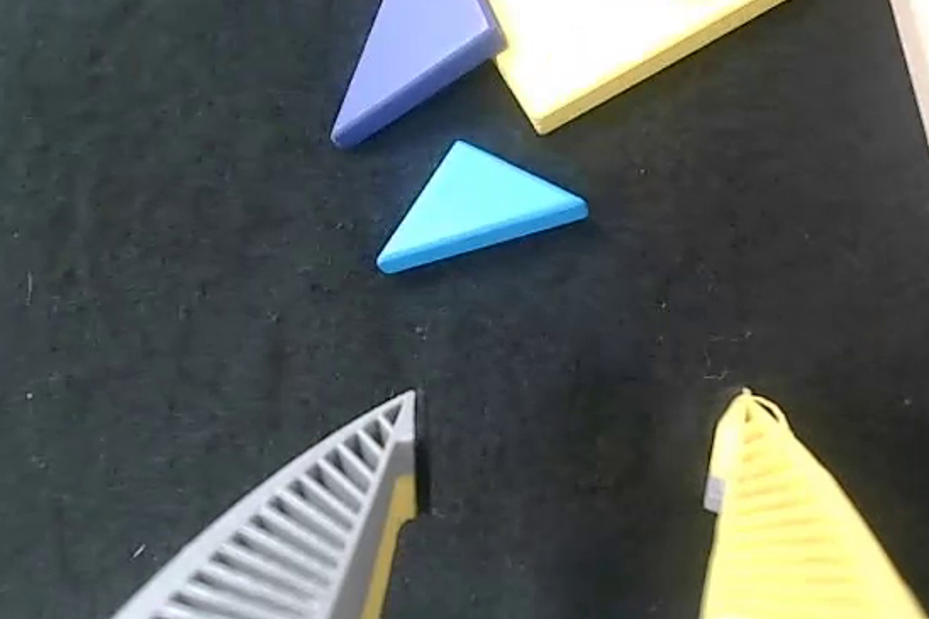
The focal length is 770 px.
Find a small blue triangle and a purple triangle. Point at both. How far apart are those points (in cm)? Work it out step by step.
Small blue triangle: at (480, 207), depth ≈ 17.0 cm
Purple triangle: at (421, 26), depth ≈ 18.3 cm
Gap across the image ≈ 4.7 cm
Depth gap = 18.3 - 17.0 = 1.3 cm
Total distance = √(gap across the image² + depth gap²) = √(4.7² + 1.3²) = 4.9 cm
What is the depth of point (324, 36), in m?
0.208
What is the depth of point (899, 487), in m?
0.141
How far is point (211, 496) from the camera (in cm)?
17.5
